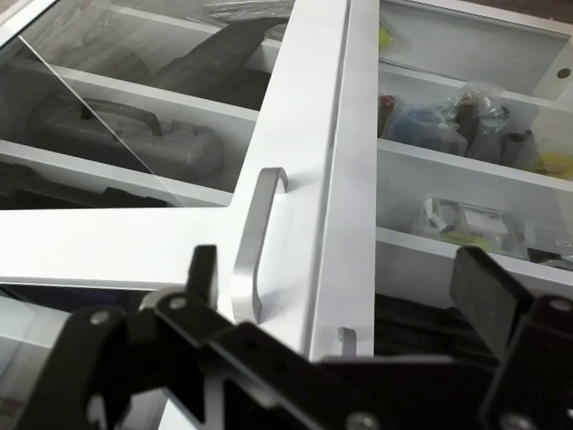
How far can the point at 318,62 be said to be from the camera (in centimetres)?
41.5

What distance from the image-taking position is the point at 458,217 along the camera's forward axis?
0.81 meters

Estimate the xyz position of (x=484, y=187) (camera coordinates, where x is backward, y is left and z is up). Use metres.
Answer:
(-0.806, -0.350, 0.048)

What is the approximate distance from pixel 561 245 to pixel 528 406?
868 mm

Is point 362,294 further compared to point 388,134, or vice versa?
point 388,134

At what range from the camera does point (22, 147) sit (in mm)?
626

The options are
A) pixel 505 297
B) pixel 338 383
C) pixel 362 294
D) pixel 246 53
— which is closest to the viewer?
pixel 338 383

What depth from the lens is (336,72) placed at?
0.40m

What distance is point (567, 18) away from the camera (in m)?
1.25

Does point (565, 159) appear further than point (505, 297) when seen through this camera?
Yes

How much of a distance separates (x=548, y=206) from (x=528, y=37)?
583 millimetres

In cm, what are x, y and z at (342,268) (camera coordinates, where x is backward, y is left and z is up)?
(-51.6, -6.5, -6.2)

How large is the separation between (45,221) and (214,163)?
0.47m

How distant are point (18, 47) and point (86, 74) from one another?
0.13 metres

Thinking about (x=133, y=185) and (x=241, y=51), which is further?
(x=241, y=51)

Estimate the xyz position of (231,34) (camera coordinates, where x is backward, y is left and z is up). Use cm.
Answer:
(-97.9, 12.5, 40.6)

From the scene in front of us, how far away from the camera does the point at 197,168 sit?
732 millimetres

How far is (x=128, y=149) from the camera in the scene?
715 millimetres

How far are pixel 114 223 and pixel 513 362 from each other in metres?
0.27

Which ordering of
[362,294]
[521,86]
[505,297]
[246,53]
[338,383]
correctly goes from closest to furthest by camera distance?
[338,383], [505,297], [362,294], [246,53], [521,86]

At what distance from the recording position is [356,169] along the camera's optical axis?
63.9 cm

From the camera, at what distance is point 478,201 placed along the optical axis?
829mm

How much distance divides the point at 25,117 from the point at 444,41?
102.1cm
